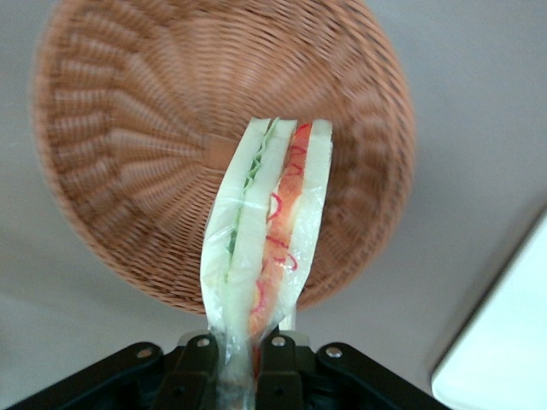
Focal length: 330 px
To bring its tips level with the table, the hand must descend 16.4 centimeters.
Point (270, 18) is 1.6 centimeters above the table.
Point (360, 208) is 3.7 centimeters above the table.
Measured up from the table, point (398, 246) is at 0.0 centimeters.
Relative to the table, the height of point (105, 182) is 2.2 centimeters.
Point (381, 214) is 5.8 centimeters above the table.
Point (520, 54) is 0.0 centimeters above the table.
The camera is 29.3 centimeters above the table.
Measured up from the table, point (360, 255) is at 5.6 centimeters.
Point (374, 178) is 4.3 centimeters above the table.
